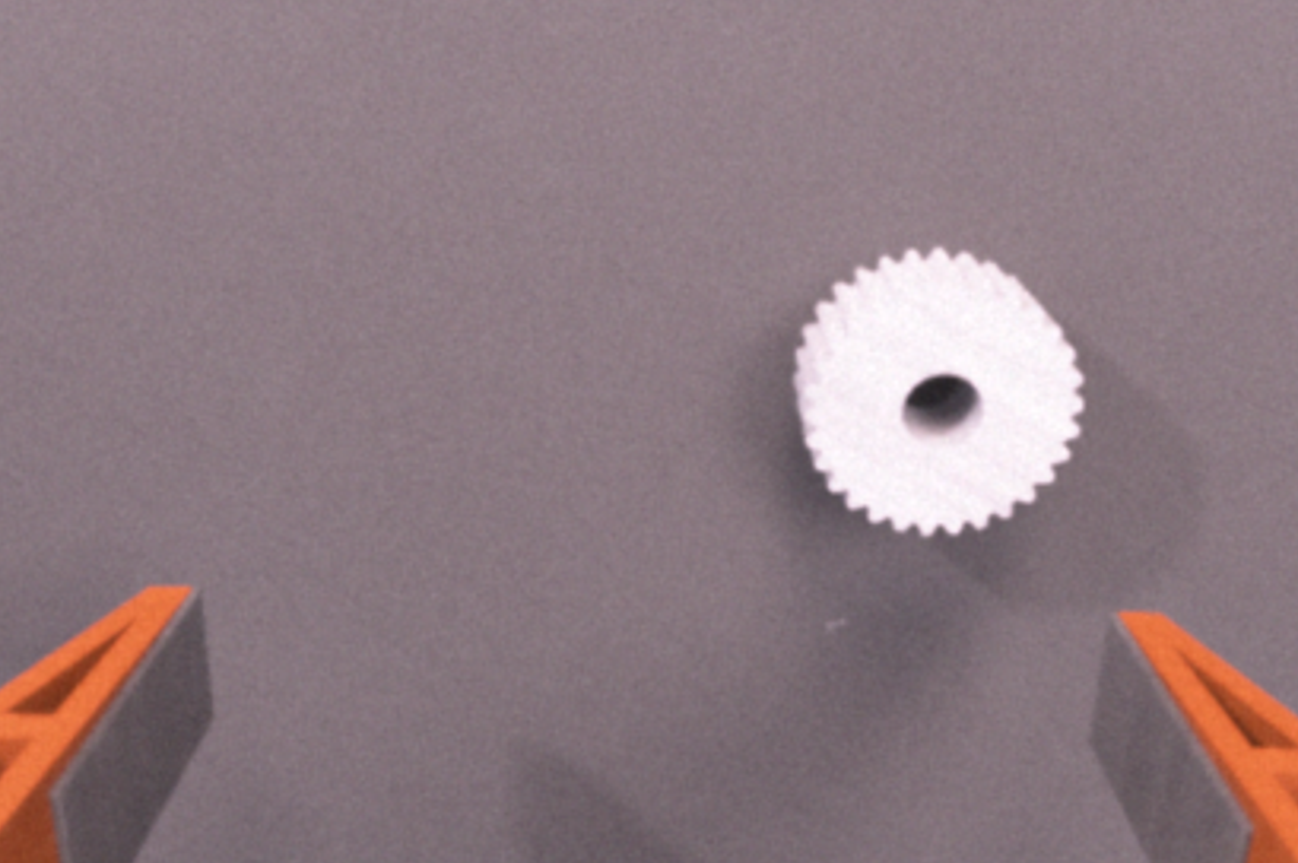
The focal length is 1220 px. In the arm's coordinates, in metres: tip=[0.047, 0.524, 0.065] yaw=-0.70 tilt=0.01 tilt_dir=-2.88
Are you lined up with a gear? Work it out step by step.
Gear: pixel (956, 433)
Where the gripper would land: (655, 557)
Gap right in the image ≈ 0.036 m
Gap up in the image ≈ 0.024 m
Image right, in the arm's axes = (cos(yaw), sin(yaw)) = (cos(-0.70), sin(-0.70)) = (0.765, -0.644)
Image up, in the arm's axes = (-sin(yaw), cos(yaw)) = (0.644, 0.765)
Move = gap right · image right + gap up · image up = 0.036 · (0.765, -0.644) + 0.024 · (0.644, 0.765) = (0.043, -0.005) m
New position = tip + move = (0.047, 0.524) + (0.043, -0.005) = (0.090, 0.519) m
Length of the move = √(0.043² + (-0.005)²) = 0.043 m
Lined up (within 0.02 m)? 0.043 ≥ 0.02, so no
